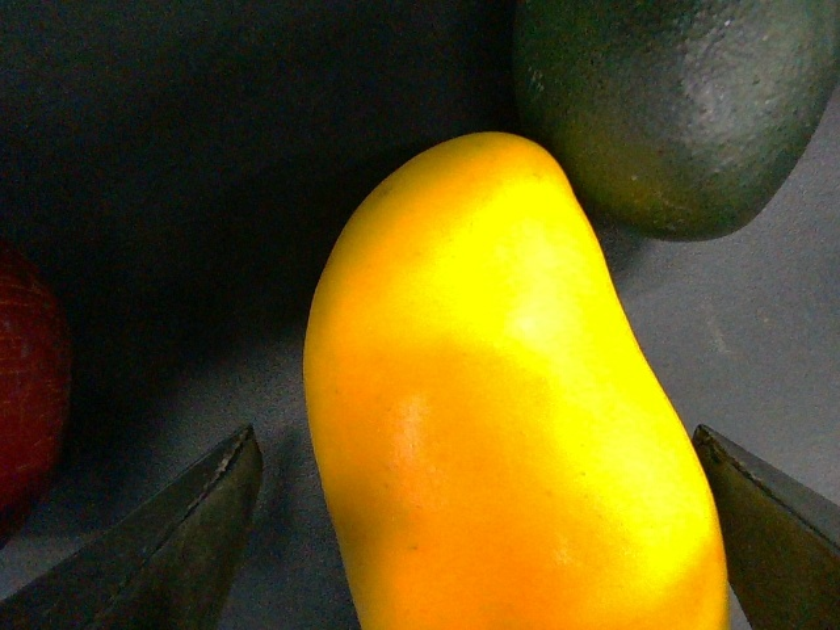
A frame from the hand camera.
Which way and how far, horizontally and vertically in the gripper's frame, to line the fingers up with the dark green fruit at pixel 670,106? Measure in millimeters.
31 mm to the right and 58 mm up.
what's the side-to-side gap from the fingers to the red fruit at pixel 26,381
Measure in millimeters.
73 mm to the left.
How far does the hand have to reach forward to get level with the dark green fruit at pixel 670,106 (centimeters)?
1.2 cm.
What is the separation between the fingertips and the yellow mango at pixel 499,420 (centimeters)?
3.0 cm.
